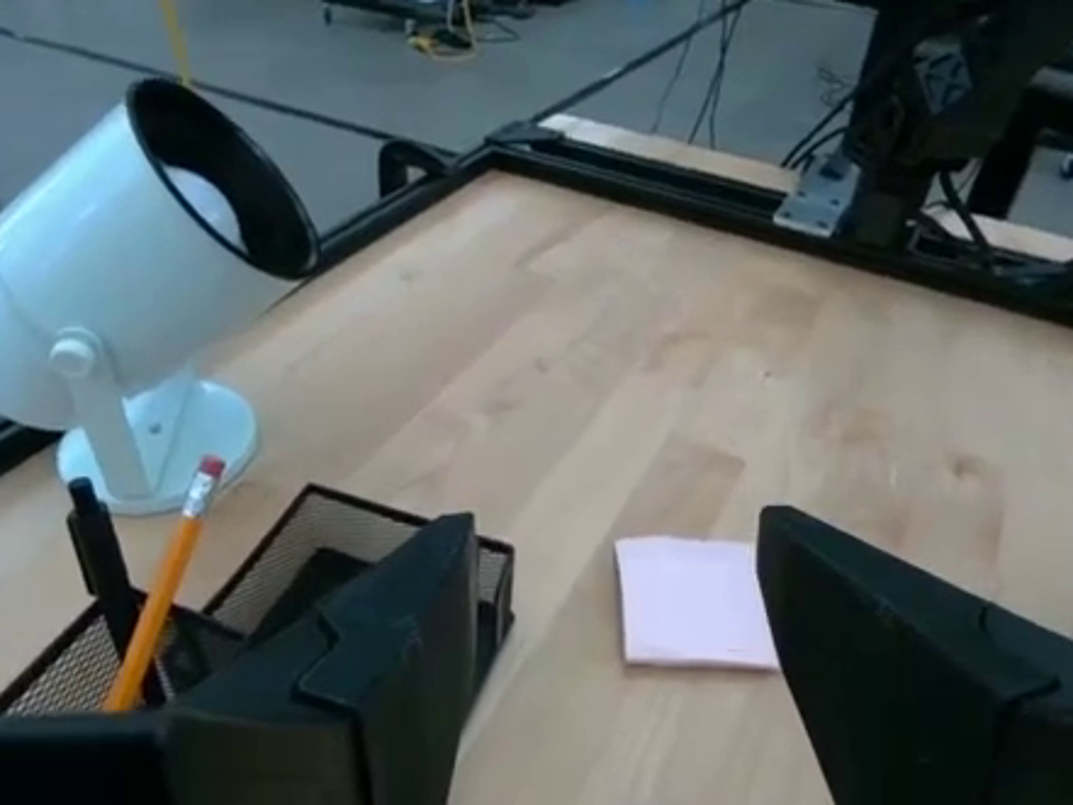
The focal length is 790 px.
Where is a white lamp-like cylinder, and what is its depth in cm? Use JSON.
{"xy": [152, 246], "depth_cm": 31.7}
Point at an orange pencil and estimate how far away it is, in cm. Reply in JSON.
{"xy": [178, 555], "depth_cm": 23.8}
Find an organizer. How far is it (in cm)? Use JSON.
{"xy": [334, 533], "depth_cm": 37.4}
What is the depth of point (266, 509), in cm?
42.0
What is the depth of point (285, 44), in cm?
400.5
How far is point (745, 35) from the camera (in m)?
4.24
